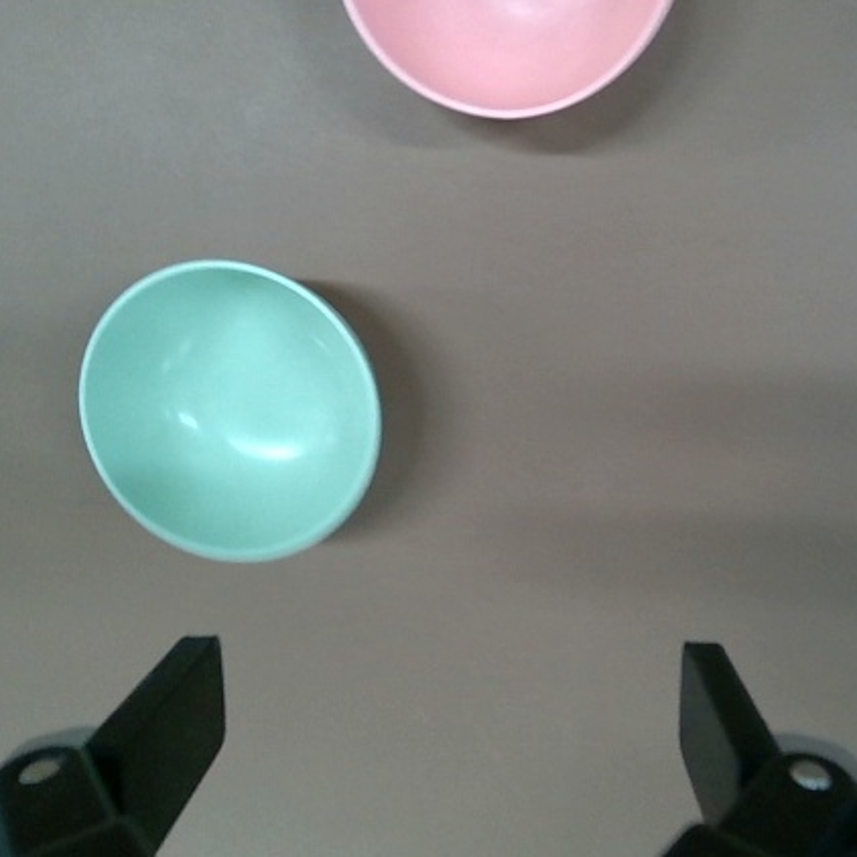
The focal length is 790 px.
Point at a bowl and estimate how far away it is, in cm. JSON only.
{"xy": [228, 394], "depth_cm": 39.4}
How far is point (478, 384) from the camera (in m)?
0.390
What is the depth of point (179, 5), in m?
0.363
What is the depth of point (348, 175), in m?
0.374
